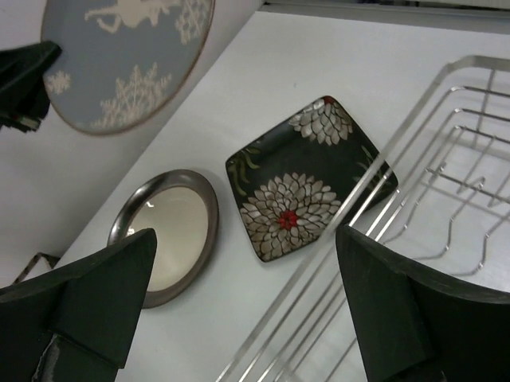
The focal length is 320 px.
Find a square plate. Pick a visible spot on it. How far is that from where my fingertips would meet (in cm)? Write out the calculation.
Where the fingertips would meet: at (245, 234), depth ≈ 14.9 cm
Square plate: at (292, 177), depth ≈ 44.2 cm
Ahead = object depth - fingertip depth = 44.2 - 14.9 = 29.3 cm
Right of the fingertips ≈ 5.6 cm
Down from the fingertips ≈ -4.2 cm
Straight-line distance = √(ahead² + right² + down²) = √(29.3² + 5.6² + (-4.2)²) = 30.1 cm
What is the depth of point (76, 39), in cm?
30.3
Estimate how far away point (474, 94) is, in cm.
38.3
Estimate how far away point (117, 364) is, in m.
0.108
